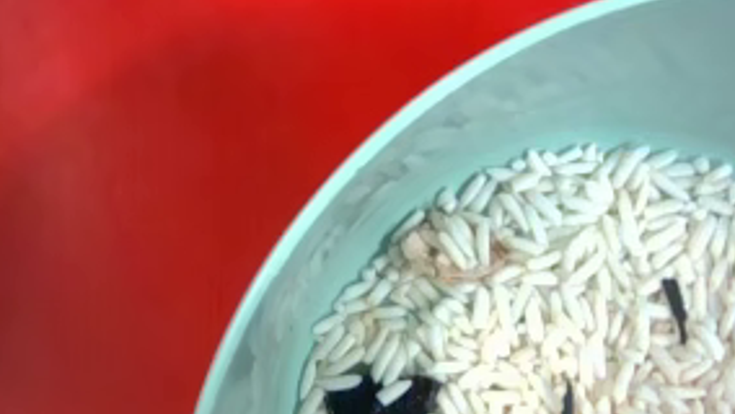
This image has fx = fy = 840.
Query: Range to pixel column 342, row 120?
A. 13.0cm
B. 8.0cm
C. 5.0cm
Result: A
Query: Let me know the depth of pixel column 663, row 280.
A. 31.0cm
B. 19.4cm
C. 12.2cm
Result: C
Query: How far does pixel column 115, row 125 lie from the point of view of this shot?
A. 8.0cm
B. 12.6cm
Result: B
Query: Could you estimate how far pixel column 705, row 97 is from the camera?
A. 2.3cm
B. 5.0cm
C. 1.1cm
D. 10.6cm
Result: D
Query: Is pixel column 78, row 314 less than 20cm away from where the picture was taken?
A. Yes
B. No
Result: A
